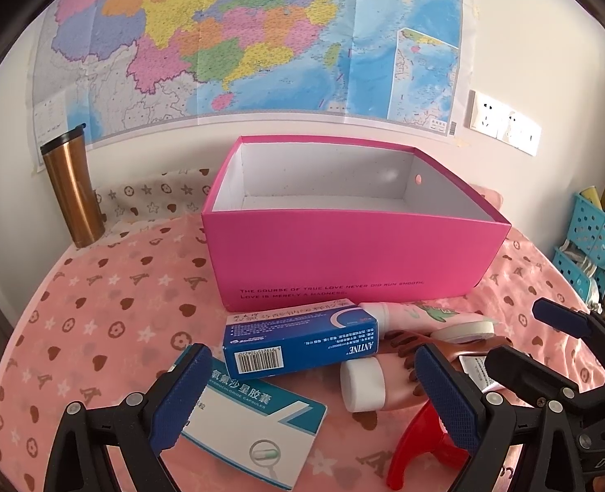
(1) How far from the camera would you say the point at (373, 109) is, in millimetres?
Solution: 374 millimetres.
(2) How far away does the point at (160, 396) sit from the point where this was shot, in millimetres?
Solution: 63 millimetres.
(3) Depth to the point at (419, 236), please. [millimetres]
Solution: 192 millimetres.
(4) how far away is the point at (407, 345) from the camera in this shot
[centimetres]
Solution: 16.3 centimetres.
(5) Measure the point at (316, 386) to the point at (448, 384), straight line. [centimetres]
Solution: 12.4 centimetres.
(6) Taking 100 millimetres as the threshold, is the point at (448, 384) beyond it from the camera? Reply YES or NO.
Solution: NO.
